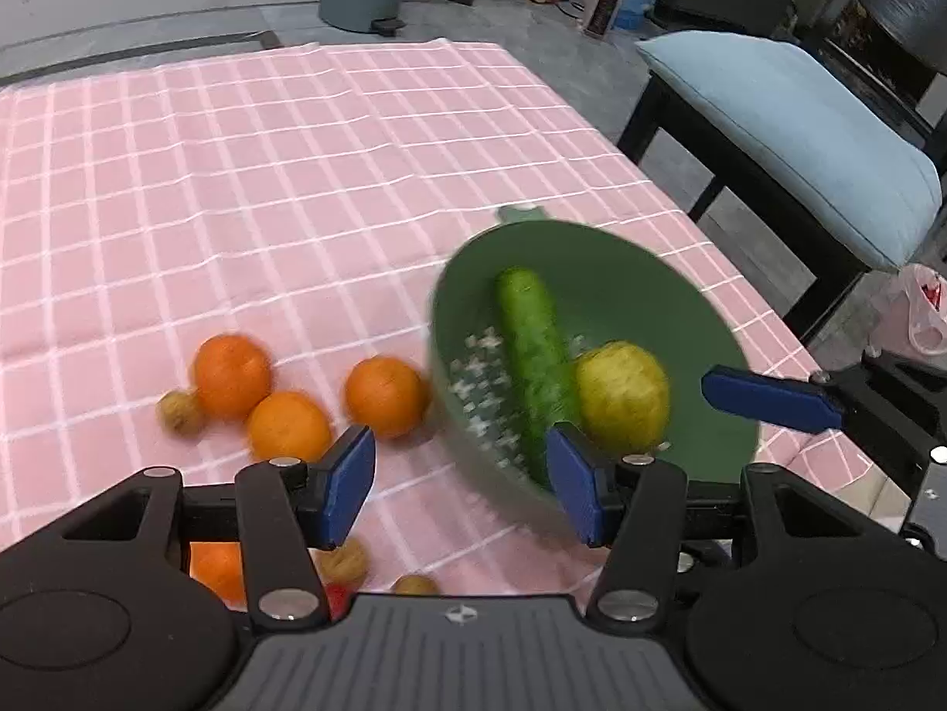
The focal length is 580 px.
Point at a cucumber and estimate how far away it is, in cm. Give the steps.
Pixel: (541, 367)
Edges: (513, 381), (574, 370)
Span in the image = sqrt((574 - 513)**2 + (381 - 370)**2) = 62 px
True span ~ 3.4 cm
Depth = focal length * true span / span in the image = 580 * 3.4 / 62 = 31.8 cm
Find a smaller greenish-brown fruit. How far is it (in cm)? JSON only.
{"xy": [180, 412], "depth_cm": 26.7}
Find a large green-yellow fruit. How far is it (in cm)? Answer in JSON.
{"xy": [622, 384], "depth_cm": 30.9}
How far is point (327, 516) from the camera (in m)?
0.098
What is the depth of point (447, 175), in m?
0.488
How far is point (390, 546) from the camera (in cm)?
27.3
